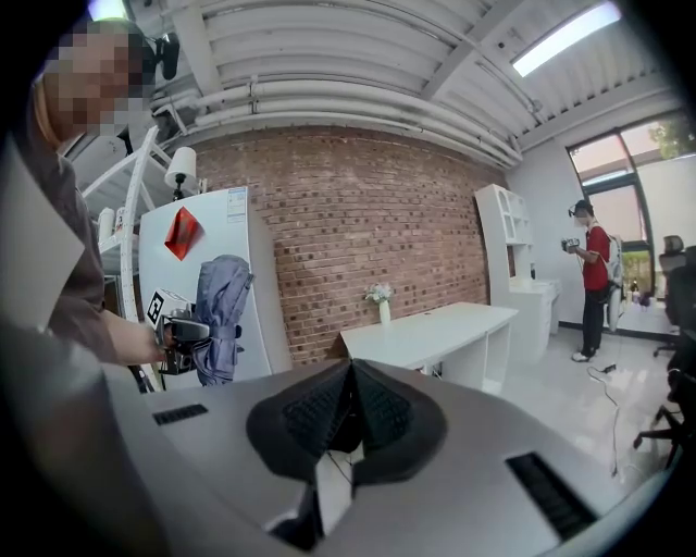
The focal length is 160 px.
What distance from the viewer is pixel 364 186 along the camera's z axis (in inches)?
49.83

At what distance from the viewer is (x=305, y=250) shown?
1.15 meters

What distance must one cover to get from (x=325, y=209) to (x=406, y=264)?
794mm

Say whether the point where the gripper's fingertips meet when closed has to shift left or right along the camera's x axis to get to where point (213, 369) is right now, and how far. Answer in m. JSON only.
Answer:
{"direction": "left", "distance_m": 0.213}

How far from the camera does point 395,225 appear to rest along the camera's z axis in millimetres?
1327

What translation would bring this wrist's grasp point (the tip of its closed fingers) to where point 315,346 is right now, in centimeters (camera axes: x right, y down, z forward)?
(-25.1, 44.8, 106.0)

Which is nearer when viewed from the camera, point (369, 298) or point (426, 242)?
point (369, 298)

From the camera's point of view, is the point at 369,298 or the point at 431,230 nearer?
the point at 369,298

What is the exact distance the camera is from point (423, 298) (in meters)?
1.39

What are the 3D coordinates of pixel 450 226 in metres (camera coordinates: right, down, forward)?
(1.024, -0.540, 1.483)

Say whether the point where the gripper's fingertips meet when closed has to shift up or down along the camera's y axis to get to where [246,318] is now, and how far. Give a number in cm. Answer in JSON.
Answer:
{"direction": "down", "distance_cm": 7.8}

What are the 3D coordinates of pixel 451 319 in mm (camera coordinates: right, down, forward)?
(746, 291, 1079)

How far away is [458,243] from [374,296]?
113.9cm

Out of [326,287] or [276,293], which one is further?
[326,287]

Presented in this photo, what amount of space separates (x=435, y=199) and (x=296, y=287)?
5.046 ft

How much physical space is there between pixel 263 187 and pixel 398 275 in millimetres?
1283

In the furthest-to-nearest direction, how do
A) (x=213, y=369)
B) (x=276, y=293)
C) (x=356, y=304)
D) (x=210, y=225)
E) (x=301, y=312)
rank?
(x=356, y=304), (x=301, y=312), (x=276, y=293), (x=210, y=225), (x=213, y=369)

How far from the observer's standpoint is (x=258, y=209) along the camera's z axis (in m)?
1.07

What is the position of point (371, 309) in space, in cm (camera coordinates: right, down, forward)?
(16.5, 23.4, 126.9)

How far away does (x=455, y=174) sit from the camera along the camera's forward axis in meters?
1.53

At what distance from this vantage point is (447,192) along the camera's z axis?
1489 mm

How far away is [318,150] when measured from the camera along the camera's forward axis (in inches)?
46.21

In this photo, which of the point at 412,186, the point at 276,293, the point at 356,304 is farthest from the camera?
the point at 412,186

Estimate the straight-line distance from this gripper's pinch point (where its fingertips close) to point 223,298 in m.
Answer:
0.23

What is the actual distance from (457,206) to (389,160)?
0.88 metres

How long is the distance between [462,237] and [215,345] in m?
2.00

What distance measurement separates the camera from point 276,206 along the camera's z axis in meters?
1.10
